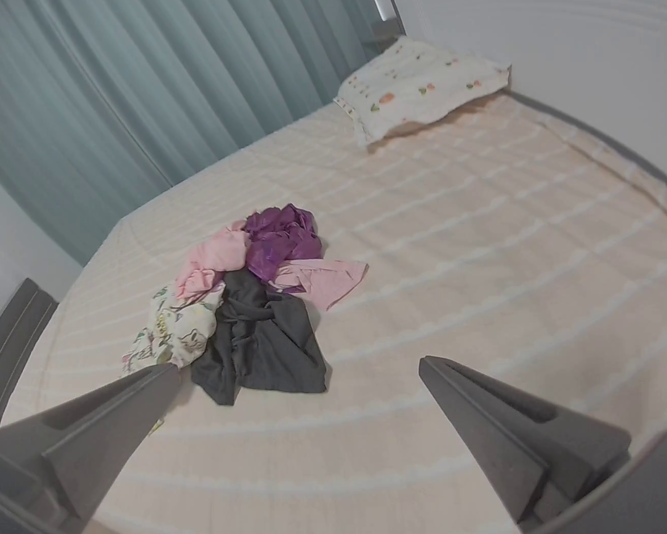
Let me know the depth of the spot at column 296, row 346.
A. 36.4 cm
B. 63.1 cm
A

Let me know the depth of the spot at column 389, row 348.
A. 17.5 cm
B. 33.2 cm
B

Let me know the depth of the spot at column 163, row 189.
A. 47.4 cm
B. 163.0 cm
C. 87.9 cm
B

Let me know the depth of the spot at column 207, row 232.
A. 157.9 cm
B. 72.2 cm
B

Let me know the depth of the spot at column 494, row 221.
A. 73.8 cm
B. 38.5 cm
B

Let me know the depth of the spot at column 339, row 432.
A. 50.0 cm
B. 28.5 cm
B

